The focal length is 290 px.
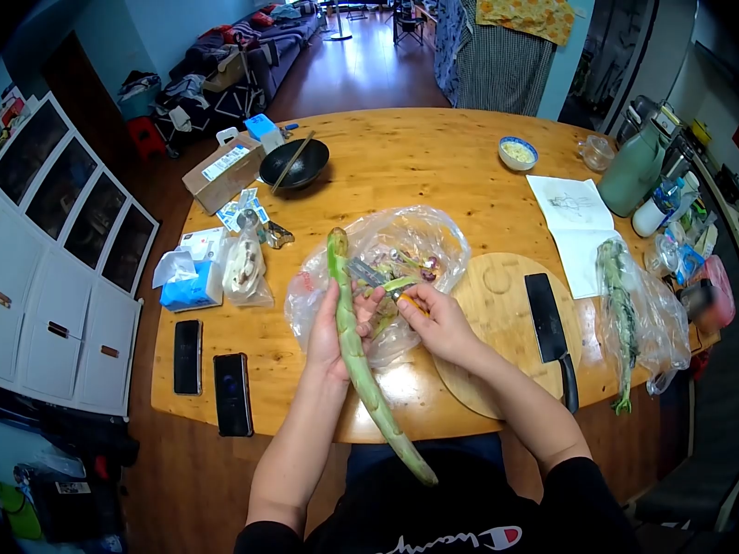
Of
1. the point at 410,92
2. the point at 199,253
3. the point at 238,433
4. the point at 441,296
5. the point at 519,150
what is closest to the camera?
the point at 441,296

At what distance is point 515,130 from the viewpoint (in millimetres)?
765

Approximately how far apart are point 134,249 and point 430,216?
183.4 cm

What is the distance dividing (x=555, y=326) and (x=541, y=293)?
0.075 metres

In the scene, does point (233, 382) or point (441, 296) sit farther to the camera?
point (233, 382)

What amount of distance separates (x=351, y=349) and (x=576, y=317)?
18.74 inches

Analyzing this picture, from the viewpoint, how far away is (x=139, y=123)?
58.48 inches

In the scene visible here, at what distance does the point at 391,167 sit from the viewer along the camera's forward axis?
0.685m

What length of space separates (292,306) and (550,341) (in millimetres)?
473

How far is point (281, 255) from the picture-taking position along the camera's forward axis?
1.978 feet

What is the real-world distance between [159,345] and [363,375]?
0.538m

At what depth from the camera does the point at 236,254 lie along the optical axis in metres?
0.531

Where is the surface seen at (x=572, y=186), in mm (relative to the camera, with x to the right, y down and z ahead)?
(581, -265, 634)

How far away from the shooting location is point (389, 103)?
2087 millimetres

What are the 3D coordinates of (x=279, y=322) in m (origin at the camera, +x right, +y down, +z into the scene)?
(-0.175, 0.088, 0.531)

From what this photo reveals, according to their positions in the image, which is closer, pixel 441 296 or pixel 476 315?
pixel 441 296

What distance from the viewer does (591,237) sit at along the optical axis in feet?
1.827

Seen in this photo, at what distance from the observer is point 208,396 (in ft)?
1.536

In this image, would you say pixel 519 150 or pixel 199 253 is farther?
pixel 519 150

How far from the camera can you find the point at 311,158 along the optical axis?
0.659 m

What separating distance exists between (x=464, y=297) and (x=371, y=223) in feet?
0.733

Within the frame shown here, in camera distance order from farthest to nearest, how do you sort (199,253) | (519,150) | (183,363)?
(519,150) > (199,253) > (183,363)

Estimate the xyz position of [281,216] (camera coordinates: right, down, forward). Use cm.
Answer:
(-20.8, -14.3, 64.4)
